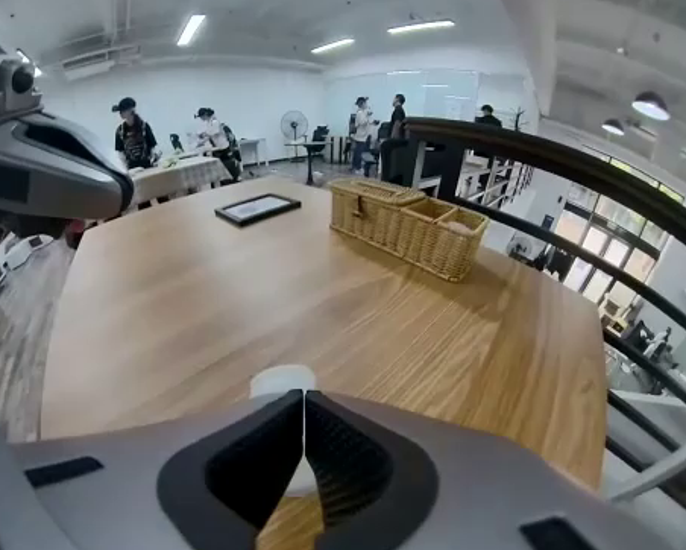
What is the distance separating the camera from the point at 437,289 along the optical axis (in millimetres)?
369

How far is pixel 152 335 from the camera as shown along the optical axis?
0.781 ft

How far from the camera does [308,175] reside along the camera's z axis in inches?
154.86

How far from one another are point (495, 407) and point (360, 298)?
0.22 m

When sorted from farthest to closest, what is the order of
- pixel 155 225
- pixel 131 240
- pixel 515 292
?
1. pixel 155 225
2. pixel 131 240
3. pixel 515 292

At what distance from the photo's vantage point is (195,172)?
1.75m

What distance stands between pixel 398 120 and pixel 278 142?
141.25 inches

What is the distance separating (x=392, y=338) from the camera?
283 mm

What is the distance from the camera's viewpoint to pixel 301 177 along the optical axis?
4.57 meters

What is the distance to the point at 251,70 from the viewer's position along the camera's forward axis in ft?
14.26

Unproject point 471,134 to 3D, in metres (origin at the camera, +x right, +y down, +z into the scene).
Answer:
(0.386, -0.407, 0.589)

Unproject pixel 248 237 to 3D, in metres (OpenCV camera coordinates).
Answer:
(-0.207, -0.084, 0.474)

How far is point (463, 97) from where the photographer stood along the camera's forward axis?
12.622 ft

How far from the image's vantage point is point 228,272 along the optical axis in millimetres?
365

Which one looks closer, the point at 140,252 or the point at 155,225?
the point at 140,252

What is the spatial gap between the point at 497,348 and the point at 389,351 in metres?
0.15

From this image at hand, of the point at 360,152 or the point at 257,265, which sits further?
the point at 360,152

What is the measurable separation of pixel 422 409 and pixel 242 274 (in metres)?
0.33

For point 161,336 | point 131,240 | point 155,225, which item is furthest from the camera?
point 155,225

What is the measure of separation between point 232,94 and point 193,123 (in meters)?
1.23

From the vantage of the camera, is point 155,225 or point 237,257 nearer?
point 237,257

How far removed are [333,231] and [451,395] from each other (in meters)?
0.39

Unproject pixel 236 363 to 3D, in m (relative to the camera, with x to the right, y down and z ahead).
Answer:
(-0.118, 0.100, 0.228)
